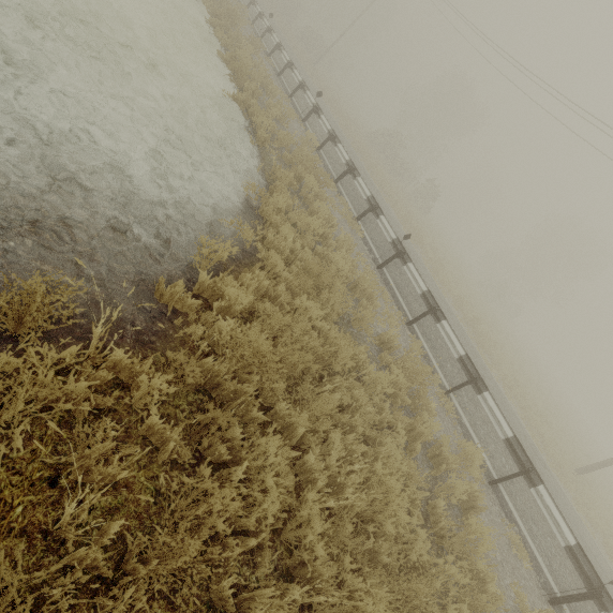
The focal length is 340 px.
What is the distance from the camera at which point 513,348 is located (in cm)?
2631

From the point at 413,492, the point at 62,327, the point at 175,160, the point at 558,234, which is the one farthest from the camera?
the point at 558,234

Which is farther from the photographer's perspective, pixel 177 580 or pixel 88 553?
pixel 177 580

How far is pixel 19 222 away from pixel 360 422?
172 inches

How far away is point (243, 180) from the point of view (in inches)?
282

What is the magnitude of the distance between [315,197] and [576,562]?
31.6 ft

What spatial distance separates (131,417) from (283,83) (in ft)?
56.7

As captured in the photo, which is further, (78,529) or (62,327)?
(62,327)

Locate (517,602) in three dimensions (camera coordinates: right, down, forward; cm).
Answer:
(329, 462, 536)

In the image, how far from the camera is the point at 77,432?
98.6 inches

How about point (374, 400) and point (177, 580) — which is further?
point (374, 400)

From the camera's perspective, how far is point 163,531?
256 cm

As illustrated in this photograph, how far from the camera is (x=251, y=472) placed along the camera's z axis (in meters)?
3.14

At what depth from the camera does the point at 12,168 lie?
340cm

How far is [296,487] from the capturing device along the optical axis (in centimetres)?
369

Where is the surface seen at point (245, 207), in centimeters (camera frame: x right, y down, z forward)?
(-114, -190, 654)

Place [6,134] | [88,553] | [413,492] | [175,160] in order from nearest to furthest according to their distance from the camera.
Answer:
[88,553]
[6,134]
[413,492]
[175,160]

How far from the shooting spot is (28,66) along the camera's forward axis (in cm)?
445

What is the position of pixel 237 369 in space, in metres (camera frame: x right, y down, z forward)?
(-0.72, 0.66, 3.66)

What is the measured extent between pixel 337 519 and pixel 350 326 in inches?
145

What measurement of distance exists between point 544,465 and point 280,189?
12713mm

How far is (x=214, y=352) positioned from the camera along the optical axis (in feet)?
12.7
